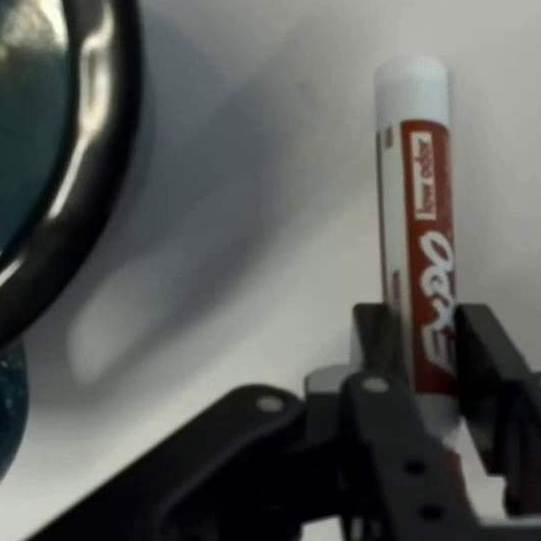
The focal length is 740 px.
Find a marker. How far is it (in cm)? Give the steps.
Location: (416, 197)
Endpoints: (411, 64), (423, 406)
Size in pixels = √((423 − 411)² + (406 − 64)²) = 342 px
Actual size ≈ 8.2 cm
Depth = focal length × actual size / size in pixels = 740 × 8.2 / 342 = 17.7 cm
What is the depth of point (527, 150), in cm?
19.7
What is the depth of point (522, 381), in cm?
12.8
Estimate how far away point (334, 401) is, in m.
0.13
